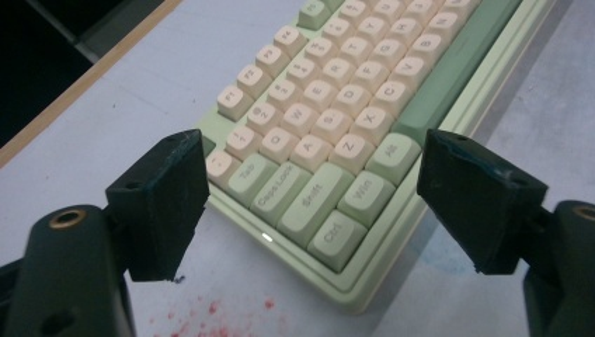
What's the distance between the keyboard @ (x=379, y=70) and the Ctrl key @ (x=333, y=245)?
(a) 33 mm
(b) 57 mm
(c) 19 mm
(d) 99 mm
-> d
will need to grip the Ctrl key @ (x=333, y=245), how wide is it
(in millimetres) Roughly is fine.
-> 17 mm
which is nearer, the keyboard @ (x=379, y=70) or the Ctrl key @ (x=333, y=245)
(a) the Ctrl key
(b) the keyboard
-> a
